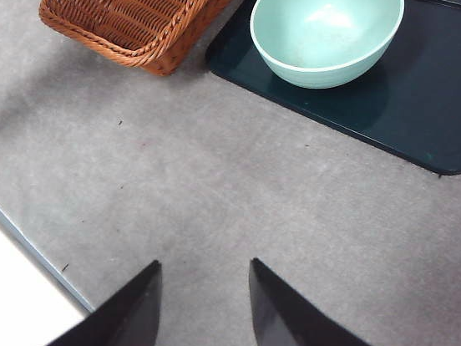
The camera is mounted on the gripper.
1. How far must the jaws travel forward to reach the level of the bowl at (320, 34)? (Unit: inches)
Something like 11.3 inches.
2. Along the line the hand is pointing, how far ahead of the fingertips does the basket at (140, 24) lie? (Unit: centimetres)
Approx. 37.7 centimetres.
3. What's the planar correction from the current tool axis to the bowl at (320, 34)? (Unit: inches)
The gripper should go 4.4 inches right and 2.9 inches up.
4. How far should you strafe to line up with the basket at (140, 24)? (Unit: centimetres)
Estimate: 7.4 centimetres left.
